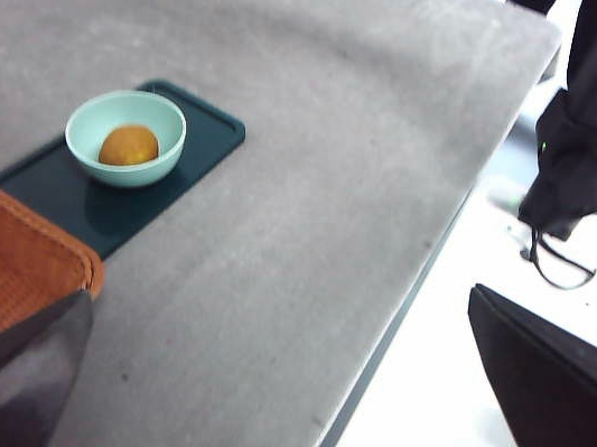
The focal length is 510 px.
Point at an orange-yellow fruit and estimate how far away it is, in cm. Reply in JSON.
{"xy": [130, 145], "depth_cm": 53.1}
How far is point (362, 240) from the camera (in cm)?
53.6
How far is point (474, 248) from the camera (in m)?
0.542
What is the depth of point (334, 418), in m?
0.410
